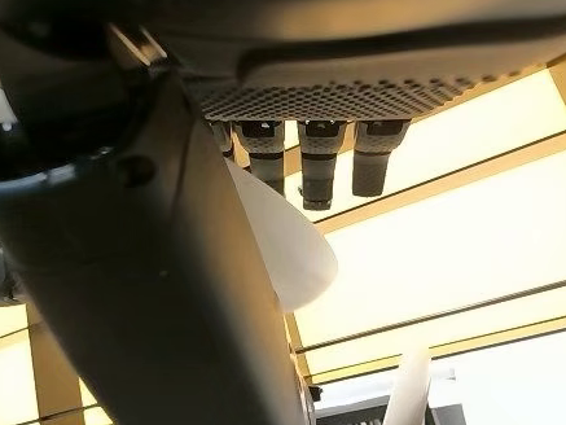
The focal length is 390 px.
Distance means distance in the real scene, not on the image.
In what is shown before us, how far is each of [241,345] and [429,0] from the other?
0.179 feet

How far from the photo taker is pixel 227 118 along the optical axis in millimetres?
90

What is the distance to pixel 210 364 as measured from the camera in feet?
0.205

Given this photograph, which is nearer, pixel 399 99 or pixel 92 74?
pixel 92 74

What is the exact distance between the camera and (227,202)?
68 millimetres

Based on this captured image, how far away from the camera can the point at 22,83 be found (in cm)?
4.9

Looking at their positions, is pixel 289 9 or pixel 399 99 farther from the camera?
pixel 399 99

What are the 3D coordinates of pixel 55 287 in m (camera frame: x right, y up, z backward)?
(-0.032, -0.011, -0.054)

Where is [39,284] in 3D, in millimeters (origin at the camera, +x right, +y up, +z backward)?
(-34, -10, -54)

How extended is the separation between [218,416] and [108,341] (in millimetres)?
25

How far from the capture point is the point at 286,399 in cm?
7.4

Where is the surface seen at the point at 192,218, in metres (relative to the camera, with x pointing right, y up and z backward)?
(-0.013, -0.001, -0.056)

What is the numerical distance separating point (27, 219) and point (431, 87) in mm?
67

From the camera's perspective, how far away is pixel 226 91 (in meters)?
0.070

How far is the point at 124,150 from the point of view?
0.048m

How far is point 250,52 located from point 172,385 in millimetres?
53

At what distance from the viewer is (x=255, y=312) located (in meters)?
0.067

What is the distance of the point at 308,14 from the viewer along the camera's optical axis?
5.2 centimetres
